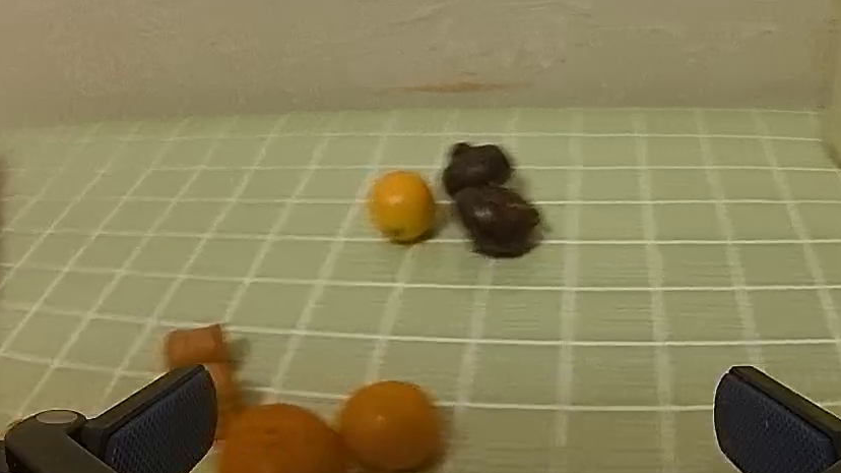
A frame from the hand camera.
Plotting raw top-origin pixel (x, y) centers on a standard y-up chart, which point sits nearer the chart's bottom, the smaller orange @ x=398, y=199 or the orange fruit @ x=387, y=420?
the smaller orange

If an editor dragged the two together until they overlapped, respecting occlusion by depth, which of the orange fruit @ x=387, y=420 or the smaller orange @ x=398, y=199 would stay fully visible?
the orange fruit

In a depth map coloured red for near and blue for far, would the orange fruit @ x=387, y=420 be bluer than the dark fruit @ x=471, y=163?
no

